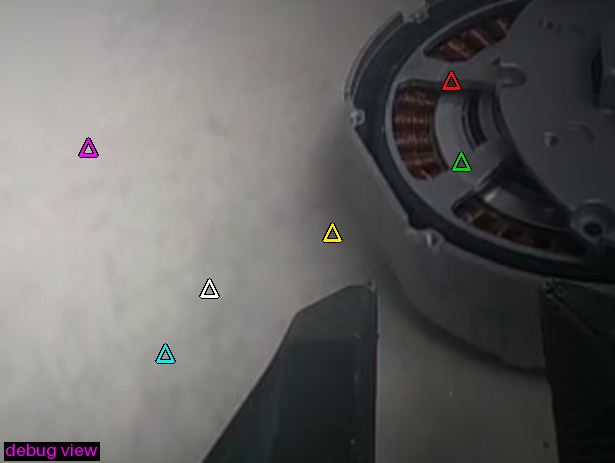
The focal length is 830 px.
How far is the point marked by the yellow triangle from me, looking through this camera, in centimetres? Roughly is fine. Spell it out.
Sixteen centimetres.
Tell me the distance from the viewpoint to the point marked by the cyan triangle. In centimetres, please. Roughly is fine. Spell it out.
Fifteen centimetres.
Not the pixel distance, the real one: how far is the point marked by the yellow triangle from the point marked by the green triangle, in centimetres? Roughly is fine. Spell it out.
Three centimetres.
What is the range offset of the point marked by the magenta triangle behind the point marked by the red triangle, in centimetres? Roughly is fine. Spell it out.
Four centimetres.
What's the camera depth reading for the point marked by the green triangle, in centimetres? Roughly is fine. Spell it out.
Fourteen centimetres.
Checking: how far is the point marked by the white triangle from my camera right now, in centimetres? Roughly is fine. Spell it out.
Sixteen centimetres.
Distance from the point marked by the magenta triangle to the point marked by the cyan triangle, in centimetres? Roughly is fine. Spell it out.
Six centimetres.
